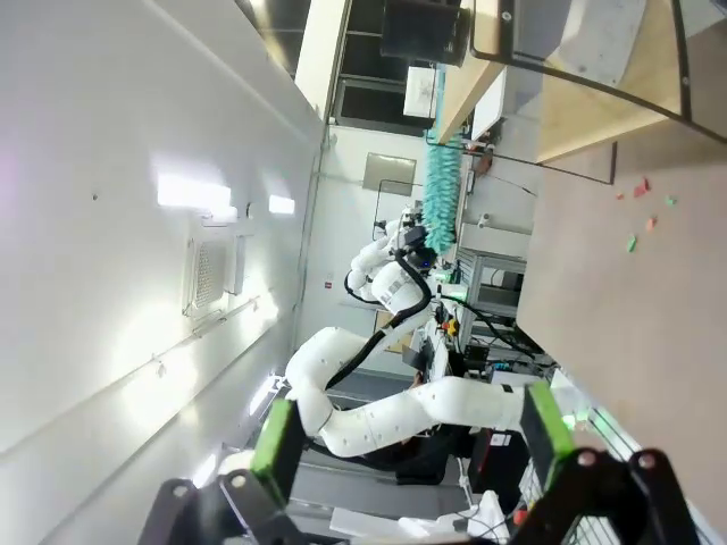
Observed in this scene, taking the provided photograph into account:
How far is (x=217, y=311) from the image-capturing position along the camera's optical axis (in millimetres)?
3498

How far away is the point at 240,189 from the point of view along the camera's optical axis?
359.7cm

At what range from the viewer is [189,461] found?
3030 mm

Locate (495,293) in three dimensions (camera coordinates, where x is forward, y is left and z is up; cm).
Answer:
(242.0, -86.2, -6.1)

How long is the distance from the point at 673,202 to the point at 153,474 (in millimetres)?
3189

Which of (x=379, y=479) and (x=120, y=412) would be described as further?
(x=379, y=479)

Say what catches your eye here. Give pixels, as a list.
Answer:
- shelf [592, 101]

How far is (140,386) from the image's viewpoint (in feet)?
7.856

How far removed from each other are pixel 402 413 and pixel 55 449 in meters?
1.888

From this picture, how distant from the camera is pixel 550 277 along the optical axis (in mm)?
893

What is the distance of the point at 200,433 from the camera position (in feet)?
10.559

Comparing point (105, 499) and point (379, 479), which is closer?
point (105, 499)

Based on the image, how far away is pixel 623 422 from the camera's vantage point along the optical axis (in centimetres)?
51.3

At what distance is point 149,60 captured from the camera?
6.694ft

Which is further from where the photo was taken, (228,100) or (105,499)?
(228,100)

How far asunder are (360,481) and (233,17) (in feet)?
15.206

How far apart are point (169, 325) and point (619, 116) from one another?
288.3cm

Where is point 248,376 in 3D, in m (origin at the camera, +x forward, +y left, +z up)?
(4.204, 1.123, -0.983)
